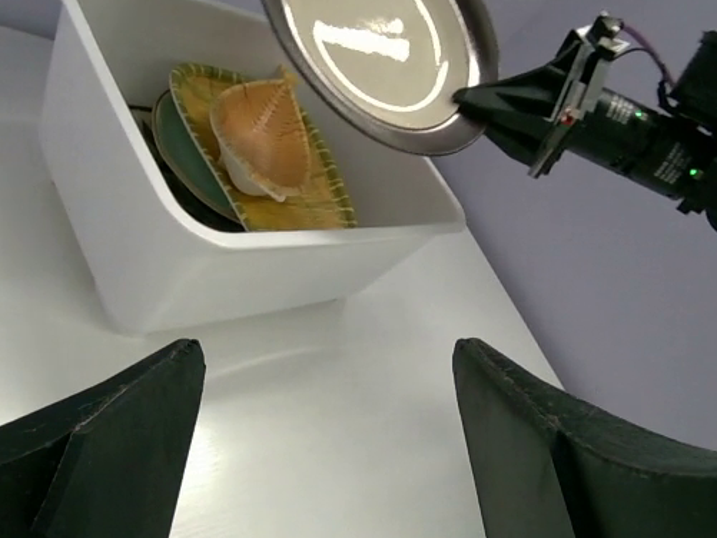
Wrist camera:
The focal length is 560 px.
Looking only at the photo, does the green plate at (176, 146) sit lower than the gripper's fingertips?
no
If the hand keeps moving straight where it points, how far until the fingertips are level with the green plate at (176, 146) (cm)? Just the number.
30.8
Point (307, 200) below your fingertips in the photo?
no
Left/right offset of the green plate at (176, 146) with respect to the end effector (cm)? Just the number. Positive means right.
-13.7
